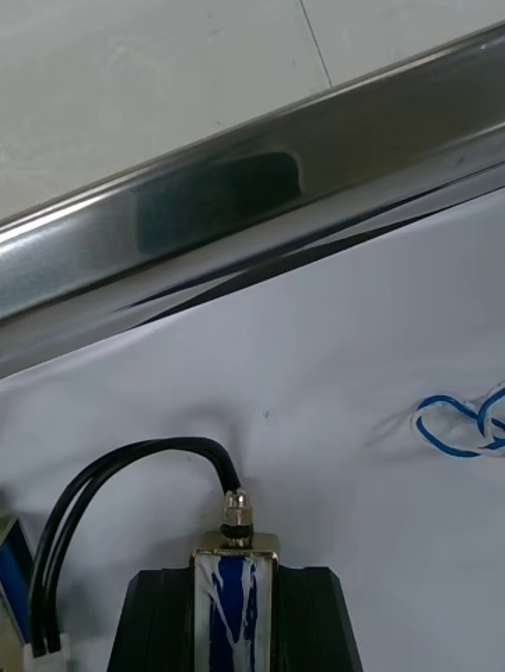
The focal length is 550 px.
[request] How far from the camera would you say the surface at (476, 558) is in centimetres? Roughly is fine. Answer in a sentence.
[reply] The distance from the camera to the surface at (476, 558) is 12 cm.
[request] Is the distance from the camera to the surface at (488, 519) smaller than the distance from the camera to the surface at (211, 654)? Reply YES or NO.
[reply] NO
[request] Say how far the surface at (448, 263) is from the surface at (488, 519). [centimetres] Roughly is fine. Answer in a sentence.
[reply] In the real scene, the surface at (448, 263) and the surface at (488, 519) are separated by 5 cm, point to point.
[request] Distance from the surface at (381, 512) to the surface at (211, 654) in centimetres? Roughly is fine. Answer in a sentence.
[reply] The actual distance between the surface at (211, 654) and the surface at (381, 512) is close to 4 cm.
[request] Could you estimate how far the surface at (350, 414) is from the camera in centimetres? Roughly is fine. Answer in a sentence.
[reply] The surface at (350, 414) appears at a camera distance of 11 cm.
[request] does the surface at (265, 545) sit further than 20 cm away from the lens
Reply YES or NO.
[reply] NO
